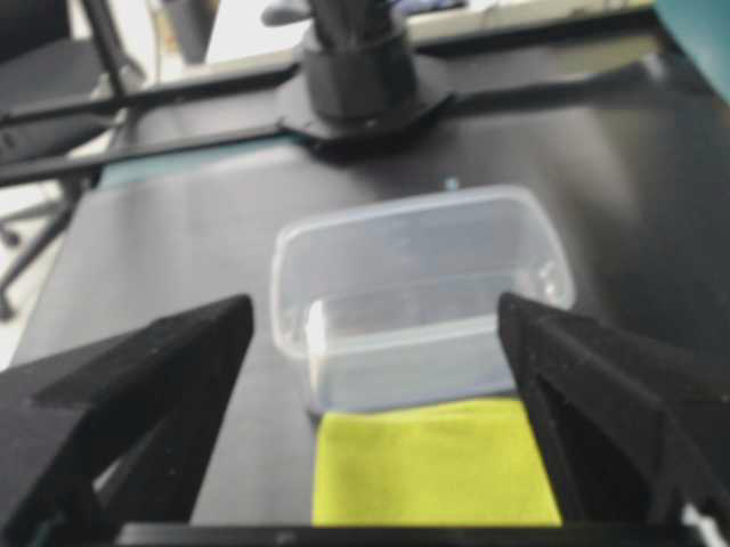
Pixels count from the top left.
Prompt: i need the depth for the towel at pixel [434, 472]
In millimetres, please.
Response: About 405 millimetres from the camera.

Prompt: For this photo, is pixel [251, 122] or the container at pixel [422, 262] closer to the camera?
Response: the container at pixel [422, 262]

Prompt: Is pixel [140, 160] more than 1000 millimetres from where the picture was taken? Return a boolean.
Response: false

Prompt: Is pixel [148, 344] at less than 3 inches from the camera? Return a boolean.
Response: false

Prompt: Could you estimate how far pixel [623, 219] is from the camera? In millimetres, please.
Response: 548 millimetres.

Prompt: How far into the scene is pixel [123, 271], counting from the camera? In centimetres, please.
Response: Roughly 56.4 centimetres from the viewpoint.

